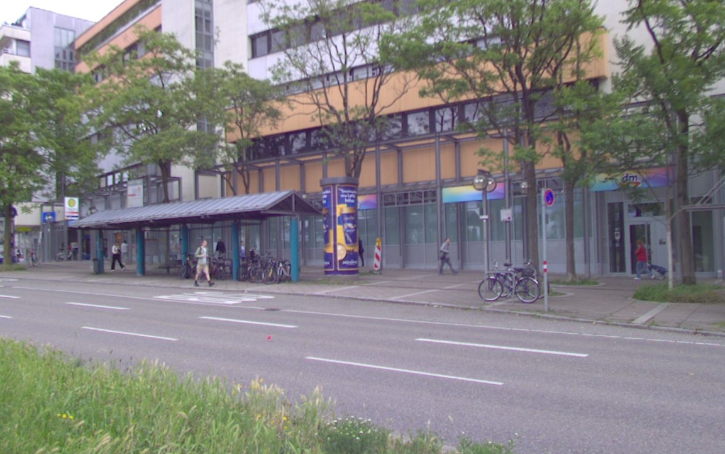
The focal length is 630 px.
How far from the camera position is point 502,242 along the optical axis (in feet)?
101

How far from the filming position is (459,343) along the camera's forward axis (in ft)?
36.0

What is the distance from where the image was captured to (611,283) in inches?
941

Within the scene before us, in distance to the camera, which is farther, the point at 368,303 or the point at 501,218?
the point at 501,218

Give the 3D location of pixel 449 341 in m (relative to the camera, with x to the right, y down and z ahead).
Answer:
(1.55, 2.00, 11.33)

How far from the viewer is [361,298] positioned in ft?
65.4

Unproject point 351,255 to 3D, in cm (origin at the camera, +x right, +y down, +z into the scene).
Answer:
(-47, 114, 2518)

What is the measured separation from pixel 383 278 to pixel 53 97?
24.1 m

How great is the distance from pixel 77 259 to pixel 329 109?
31.2 metres

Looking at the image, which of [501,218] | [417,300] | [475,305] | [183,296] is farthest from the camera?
[501,218]

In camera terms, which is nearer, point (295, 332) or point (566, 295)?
point (295, 332)

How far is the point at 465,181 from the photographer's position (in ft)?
98.8

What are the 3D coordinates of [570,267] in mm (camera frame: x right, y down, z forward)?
(9460, 1784, 28977)

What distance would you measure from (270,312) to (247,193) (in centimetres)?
1676

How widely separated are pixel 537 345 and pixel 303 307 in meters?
9.00

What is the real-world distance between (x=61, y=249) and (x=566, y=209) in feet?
159

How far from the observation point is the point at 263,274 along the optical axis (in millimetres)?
25542

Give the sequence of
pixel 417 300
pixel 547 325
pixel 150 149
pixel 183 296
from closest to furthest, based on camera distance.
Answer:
pixel 547 325
pixel 417 300
pixel 183 296
pixel 150 149

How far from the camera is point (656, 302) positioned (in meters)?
17.5

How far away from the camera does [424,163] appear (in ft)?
108

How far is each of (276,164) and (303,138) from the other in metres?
4.28

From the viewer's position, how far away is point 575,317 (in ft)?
47.7

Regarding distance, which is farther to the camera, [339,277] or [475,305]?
[339,277]
